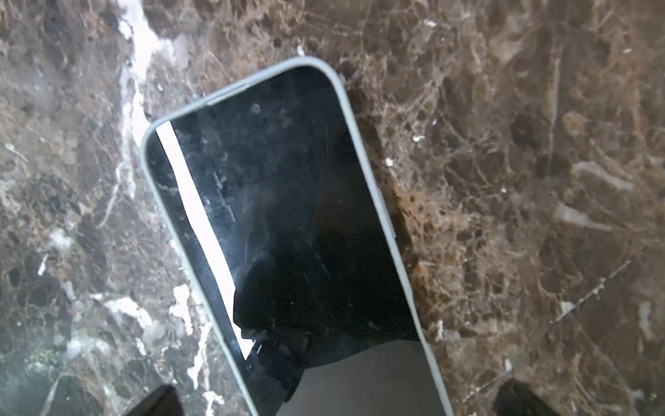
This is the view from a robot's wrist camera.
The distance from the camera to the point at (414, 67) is 4.6 inches.
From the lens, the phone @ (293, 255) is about 4.8 inches away.
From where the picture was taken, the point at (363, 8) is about 4.5 inches away.
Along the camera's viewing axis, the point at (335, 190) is 4.6 inches out.
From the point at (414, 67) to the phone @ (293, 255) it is 3.0 inches.
